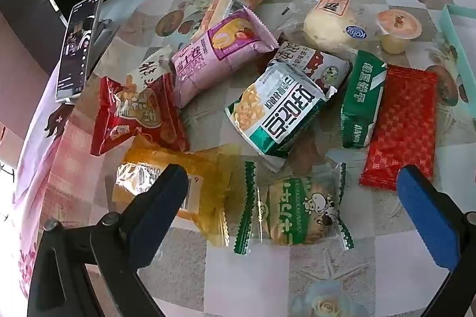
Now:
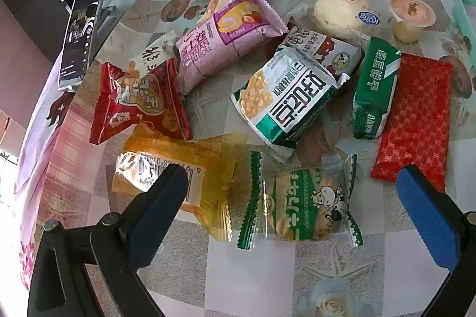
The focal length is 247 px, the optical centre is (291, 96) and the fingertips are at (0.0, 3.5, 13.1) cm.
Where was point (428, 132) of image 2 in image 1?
[414, 140]
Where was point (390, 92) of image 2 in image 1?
[376, 103]
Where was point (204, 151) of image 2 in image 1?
[201, 162]
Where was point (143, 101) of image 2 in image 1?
[142, 114]
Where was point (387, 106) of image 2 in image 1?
[373, 117]
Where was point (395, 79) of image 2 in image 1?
[381, 90]
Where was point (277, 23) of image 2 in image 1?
[268, 39]
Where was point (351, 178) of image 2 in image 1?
[340, 185]
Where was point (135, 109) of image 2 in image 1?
[134, 122]
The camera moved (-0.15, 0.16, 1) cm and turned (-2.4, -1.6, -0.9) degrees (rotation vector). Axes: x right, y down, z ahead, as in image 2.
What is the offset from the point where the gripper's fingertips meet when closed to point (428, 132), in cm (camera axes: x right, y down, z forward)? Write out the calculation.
Match in image 1: (414, 140)
Lens distortion: too large to triangulate
Estimated depth ≈ 16.6 cm
Right of the camera ≈ 10.4 cm
Down from the camera ≈ 2.8 cm
From the fingertips = (right, down, depth) - fingertips = (10.4, 2.8, 16.6) - (0.0, 3.5, 13.1) = (10.4, -0.7, 3.5) cm
Between the fingers? no
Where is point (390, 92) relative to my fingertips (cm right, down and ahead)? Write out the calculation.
Match in image 1: (376, 103)
Lens distortion: small
Corrected for the turn = (376, 103) rotated by (2.4, 1.6, 0.9) degrees = (384, 94)
Disparity in x = 384 - 390 = -6 px, too small to triangulate
Estimated depth ≈ 15.2 cm
Right of the camera ≈ 6.5 cm
Down from the camera ≈ -0.3 cm
From the fingertips = (right, down, depth) - fingertips = (6.5, -0.3, 15.2) - (0.0, 3.5, 13.1) = (6.5, -3.8, 2.1) cm
Between the fingers? no
